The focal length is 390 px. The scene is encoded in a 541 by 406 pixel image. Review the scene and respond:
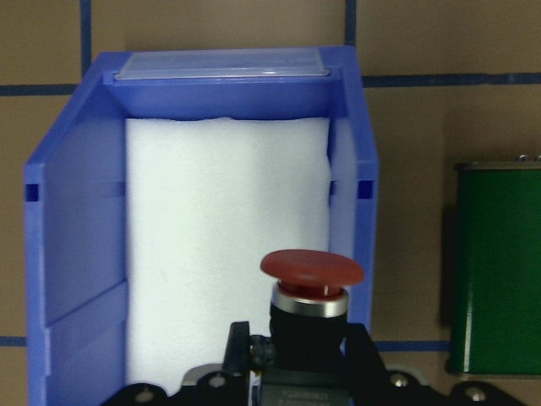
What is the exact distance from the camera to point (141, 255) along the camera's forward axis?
1.095 feet

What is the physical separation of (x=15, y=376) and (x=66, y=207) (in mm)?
240

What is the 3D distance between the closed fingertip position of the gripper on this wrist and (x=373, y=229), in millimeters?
86

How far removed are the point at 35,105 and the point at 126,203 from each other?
0.134 meters

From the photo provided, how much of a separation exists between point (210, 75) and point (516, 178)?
9.25 inches

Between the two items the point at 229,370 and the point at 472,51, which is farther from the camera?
the point at 472,51

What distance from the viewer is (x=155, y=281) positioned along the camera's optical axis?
334 mm

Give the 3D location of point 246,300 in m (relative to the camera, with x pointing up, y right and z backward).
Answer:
(-0.081, -0.022, -0.331)

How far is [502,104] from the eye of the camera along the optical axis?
347 millimetres

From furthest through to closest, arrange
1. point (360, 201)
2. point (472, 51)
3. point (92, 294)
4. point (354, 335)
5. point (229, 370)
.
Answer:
point (472, 51)
point (92, 294)
point (360, 201)
point (354, 335)
point (229, 370)

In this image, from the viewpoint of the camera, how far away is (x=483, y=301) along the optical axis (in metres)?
0.292

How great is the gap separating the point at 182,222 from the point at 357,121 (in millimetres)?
170

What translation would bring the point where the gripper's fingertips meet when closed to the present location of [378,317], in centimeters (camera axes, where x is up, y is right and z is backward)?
(-4.7, 8.5, -20.3)

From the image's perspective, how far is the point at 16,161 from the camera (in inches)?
14.36

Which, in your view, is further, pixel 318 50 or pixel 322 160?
pixel 322 160

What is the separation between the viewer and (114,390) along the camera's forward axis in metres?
0.320

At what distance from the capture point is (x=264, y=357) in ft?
0.441

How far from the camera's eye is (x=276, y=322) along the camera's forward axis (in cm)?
14.2

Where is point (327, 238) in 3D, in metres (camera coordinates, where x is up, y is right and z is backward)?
(-0.029, 0.046, -0.327)

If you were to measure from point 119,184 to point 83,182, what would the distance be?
5.4 cm

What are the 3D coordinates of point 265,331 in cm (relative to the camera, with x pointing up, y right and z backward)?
(-10.8, -0.6, -33.1)

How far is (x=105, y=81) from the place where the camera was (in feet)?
0.954

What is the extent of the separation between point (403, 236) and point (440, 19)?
0.194 m

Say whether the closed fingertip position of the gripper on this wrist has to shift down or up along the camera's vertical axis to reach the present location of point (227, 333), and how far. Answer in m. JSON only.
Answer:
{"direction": "down", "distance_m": 0.052}

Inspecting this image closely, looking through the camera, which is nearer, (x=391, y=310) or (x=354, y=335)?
(x=354, y=335)

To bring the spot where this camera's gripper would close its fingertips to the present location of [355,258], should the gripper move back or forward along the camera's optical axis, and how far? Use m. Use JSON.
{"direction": "forward", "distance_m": 0.062}

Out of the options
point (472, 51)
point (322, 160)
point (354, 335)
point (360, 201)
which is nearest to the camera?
point (354, 335)
